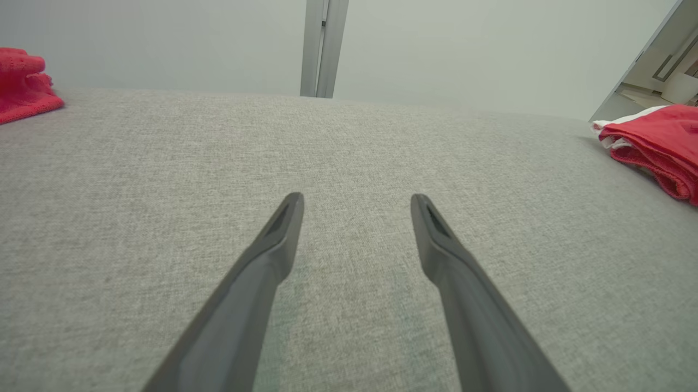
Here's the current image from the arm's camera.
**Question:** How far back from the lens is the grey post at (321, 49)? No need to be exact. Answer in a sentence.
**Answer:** The grey post at (321, 49) lies at roughly 54 cm from the camera.

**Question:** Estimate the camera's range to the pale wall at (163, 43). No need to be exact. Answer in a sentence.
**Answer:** The image puts the pale wall at (163, 43) at a depth of 45 cm.

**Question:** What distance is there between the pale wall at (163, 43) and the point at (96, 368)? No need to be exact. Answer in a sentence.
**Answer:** The distance from the pale wall at (163, 43) to the point at (96, 368) is 54 cm.

